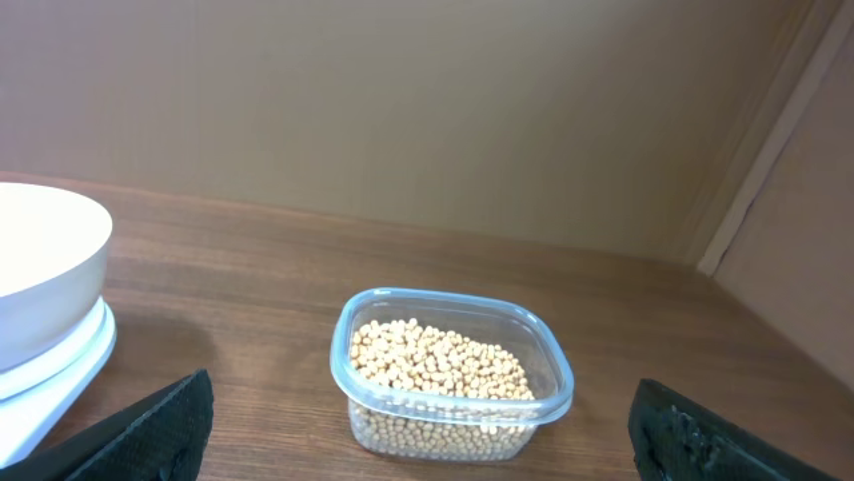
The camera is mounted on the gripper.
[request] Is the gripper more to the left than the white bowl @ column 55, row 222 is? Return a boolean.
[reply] false
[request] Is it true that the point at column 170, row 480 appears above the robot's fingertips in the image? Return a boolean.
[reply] false
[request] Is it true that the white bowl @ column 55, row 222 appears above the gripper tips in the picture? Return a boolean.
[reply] true
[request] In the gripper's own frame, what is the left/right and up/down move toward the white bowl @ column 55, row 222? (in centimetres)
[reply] 28 cm to the left, 5 cm down
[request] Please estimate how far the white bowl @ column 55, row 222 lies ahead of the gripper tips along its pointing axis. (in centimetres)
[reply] 23 cm
